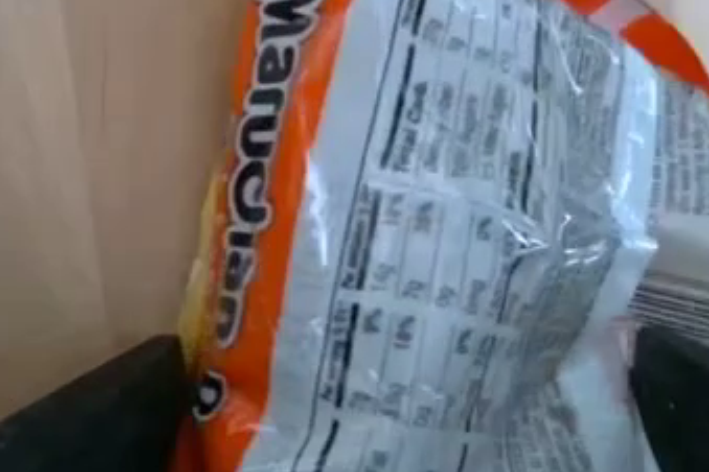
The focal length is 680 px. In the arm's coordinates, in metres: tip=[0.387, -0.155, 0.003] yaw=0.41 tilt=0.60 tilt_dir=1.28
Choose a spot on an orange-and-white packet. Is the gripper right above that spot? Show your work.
Orange-and-white packet: at (479, 333)
Spot straight below the gripper: (406, 367)
Offset right in the image ≈ 0.001 m
Offset up in the image ≈ 0.006 m
Image right, in the arm's axes = (cos(yaw), sin(yaw)) = (cos(0.41), sin(0.41)) = (0.917, 0.399)
Image up, in the arm's axes = (-sin(yaw), cos(yaw)) = (-0.399, 0.917)
Move = offset right · image right + offset up · image up = 0.001 · (0.917, 0.399) + 0.006 · (-0.399, 0.917) = (-0.001, 0.006) m
Goal = tip + move = (0.387, -0.155) + (-0.001, 0.006) = (0.386, -0.149) m
Distance to move = √((-0.001)² + 0.006²) = 0.006 m
Lined up (within 0.02 m)? 0.006 < 0.02, so yes
